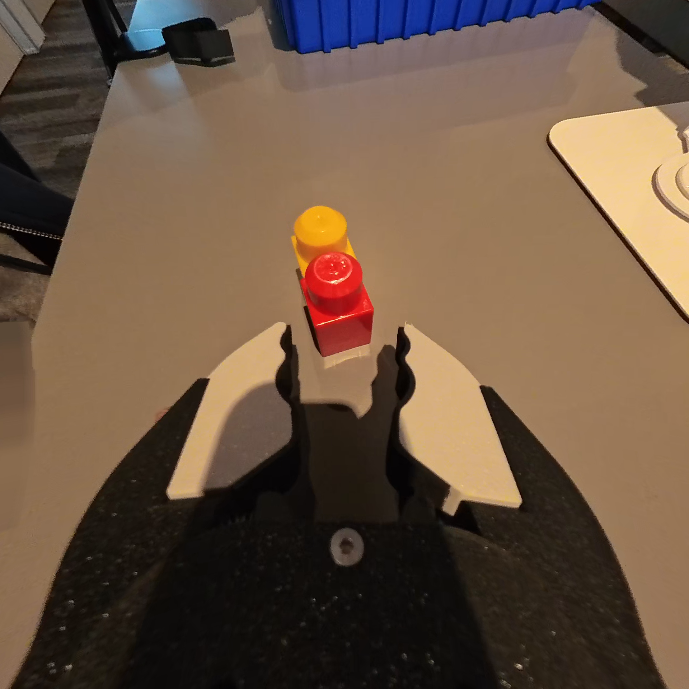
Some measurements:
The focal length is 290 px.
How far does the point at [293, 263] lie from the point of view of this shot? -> It's roughly 20.8 centimeters from the lens.
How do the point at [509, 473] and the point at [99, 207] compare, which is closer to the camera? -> The point at [509, 473] is closer to the camera.
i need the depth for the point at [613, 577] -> Roughly 5.1 centimeters.
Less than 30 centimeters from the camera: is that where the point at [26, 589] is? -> Yes.
